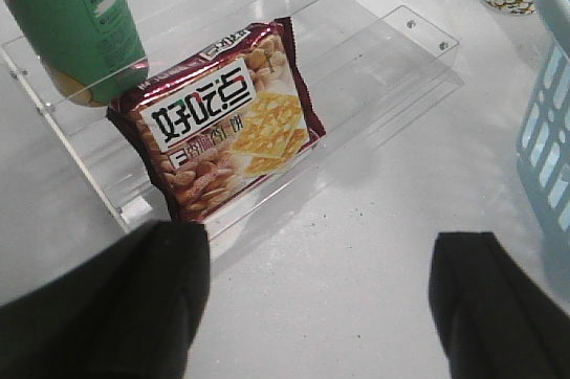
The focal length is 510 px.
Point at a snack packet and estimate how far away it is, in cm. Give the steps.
Pixel: (220, 121)
Edge pixels: (146, 167), (298, 73)
Span in pixels = sqrt((298 - 146)^2 + (167 - 73)^2) = 179 px
Real span: about 13.3 cm
Depth = focal length * real span / span in pixels = 510 * 13.3 / 179 = 37.9 cm
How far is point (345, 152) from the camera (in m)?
0.46
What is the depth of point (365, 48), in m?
0.55
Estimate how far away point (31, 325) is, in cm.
7.5
